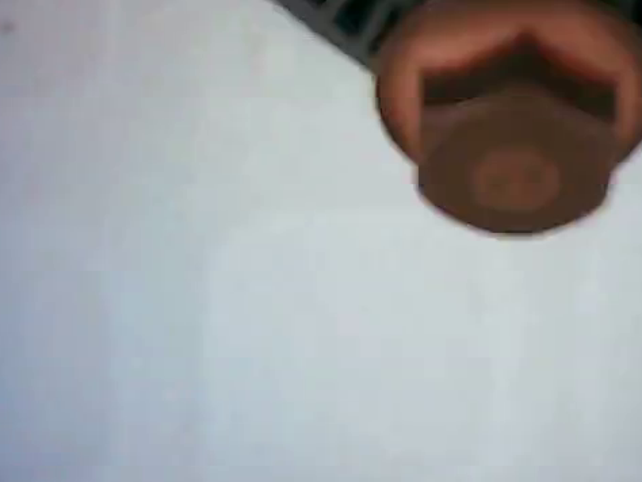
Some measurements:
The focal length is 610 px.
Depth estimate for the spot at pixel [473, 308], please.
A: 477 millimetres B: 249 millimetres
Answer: B: 249 millimetres
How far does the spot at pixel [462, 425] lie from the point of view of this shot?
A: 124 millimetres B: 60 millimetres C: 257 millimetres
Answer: C: 257 millimetres
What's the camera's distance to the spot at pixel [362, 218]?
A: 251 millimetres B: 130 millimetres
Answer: A: 251 millimetres
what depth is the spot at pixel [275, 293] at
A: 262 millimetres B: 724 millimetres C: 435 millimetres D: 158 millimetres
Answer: A: 262 millimetres
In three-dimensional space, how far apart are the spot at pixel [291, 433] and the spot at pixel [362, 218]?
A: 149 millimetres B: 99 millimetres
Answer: B: 99 millimetres
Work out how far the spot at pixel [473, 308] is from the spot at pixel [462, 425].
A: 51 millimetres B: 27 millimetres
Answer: A: 51 millimetres
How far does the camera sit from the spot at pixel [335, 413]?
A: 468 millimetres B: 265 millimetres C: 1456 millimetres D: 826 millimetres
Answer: B: 265 millimetres
